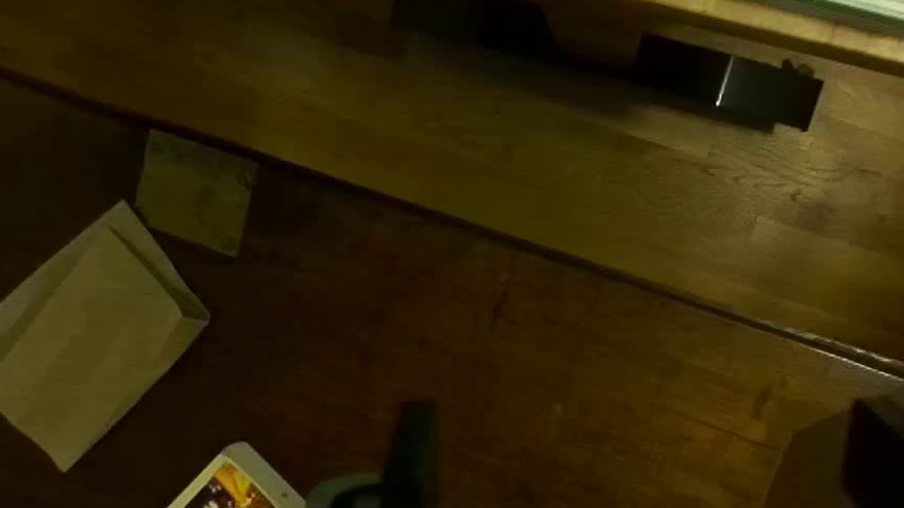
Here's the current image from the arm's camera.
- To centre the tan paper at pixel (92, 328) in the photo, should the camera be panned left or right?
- Left.
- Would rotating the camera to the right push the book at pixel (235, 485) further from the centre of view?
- Yes.
